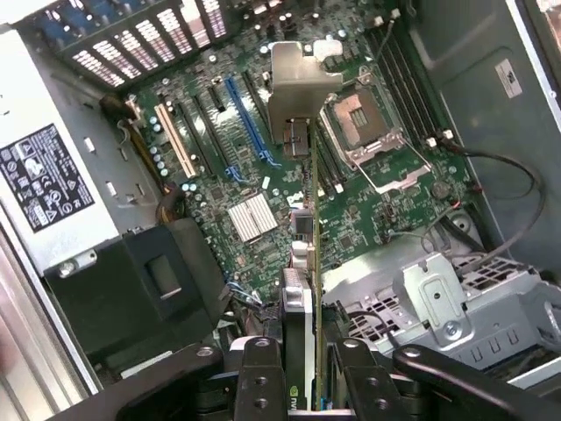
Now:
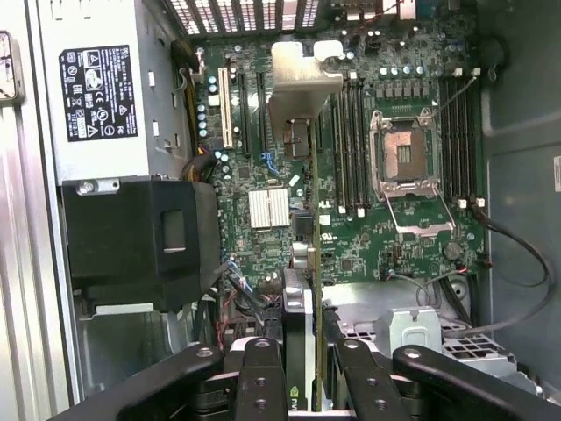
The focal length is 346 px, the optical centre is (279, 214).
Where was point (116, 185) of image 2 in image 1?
[93, 256]
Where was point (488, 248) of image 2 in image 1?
[473, 174]
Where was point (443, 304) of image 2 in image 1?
[453, 243]
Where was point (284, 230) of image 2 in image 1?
[275, 232]
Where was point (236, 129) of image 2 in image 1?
[193, 156]
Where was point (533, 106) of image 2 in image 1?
[458, 26]
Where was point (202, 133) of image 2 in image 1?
[163, 173]
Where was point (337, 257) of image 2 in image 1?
[334, 238]
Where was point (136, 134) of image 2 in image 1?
[93, 202]
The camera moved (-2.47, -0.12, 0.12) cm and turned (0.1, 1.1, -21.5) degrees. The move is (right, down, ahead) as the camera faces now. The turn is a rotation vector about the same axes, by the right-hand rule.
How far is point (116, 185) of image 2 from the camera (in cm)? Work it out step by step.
In image 1: (93, 256)
Lens distortion: small
Corrected for the turn = (93, 256) rotated by (-0.1, -1.1, 21.5) degrees = (82, 184)
Parallax in x = 82 - 116 = -34 px
Pixels from centre = 82 - 279 = -197 px
Depth = (focal length * move right - pixels from centre * move ahead) / parallax = (346 * (-2.47) - (-197) * 0.12) / (-34) = (-854.62 - (-23.64)) / (-34) = -830.98 / (-34) = 24.4 cm
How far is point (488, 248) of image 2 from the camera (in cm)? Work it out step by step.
In image 1: (473, 174)
Lens distortion: small
Corrected for the turn = (473, 174) rotated by (-0.1, -1.1, 21.5) degrees = (466, 247)
Parallax in x = 466 - 488 = -22 px
Pixels from centre = 466 - 279 = 187 px
Depth = (focal length * move right - pixels from centre * move ahead) / parallax = (346 * (-2.47) - 187 * 0.12) / (-22) = (-854.62 - 22.44) / (-22) = -877.06 / (-22) = 39.9 cm
